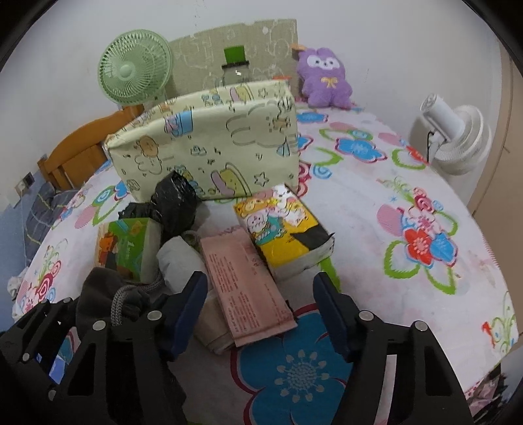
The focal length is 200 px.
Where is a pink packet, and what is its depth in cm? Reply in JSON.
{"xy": [242, 284], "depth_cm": 12.2}
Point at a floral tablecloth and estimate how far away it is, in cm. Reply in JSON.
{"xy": [409, 203], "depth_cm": 17.4}
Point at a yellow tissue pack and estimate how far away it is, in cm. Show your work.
Location: (280, 232)
Edge pixels: (255, 246), (311, 212)
Size in the image = sqrt((311 - 255)^2 + (246 - 212)^2) = 66 px
Physical size: about 5.0 cm
Depth = focal length * physical size / size in the image = 200 * 5.0 / 66 = 15.2 cm
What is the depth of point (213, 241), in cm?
15.2
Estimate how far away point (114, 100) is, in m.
0.358
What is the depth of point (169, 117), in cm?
14.3
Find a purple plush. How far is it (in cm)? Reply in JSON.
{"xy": [323, 78], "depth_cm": 39.7}
